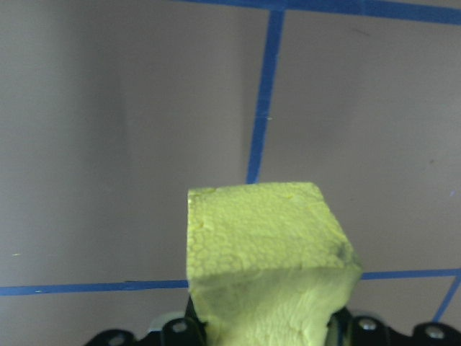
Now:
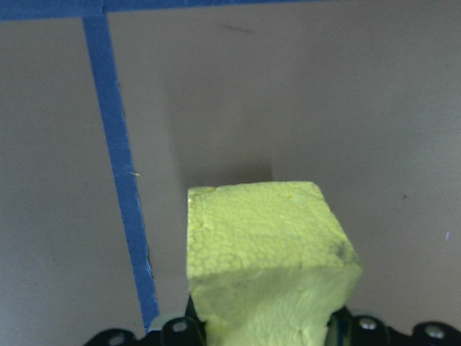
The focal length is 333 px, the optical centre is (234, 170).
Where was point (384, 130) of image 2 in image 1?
[425, 114]
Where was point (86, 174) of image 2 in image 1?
[223, 115]
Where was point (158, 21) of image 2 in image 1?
[300, 18]
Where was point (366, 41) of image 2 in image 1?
[429, 51]
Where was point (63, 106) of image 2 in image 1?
[223, 66]
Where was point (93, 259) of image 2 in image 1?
[210, 175]
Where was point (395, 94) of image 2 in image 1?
[439, 90]
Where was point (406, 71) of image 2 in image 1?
[450, 76]
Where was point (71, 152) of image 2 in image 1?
[219, 98]
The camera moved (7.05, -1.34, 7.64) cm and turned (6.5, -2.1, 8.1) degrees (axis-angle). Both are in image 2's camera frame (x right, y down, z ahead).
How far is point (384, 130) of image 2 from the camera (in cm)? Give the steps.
In image 1: (425, 114)
Lens distortion: small
With the camera's turn undone = (425, 114) rotated by (-6.5, 2.1, -8.1) degrees = (431, 124)
Shift in x = 431 - 384 = 47 px
Pixels from centre = 431 - 234 = 197 px
Depth = (focal length · move right - pixels from centre · move ahead) / shift = (333 · 7.05 - 197 · 7.64) / 47 = (2347.65 - 1505.08) / 47 = 842.57 / 47 = 17.9 cm
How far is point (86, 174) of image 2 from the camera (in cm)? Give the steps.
In image 1: (223, 115)
Lens distortion: small
With the camera's turn undone = (223, 115) rotated by (-6.5, 2.1, -8.1) degrees = (230, 154)
Shift in x = 230 - 86 = 144 px
Pixels from centre = 230 - 234 = -4 px
Depth = (focal length · move right - pixels from centre · move ahead) / shift = (333 · 7.05 - (-4) · 7.64) / 144 = (2347.65 - (-30.56)) / 144 = 2378.21 / 144 = 16.5 cm
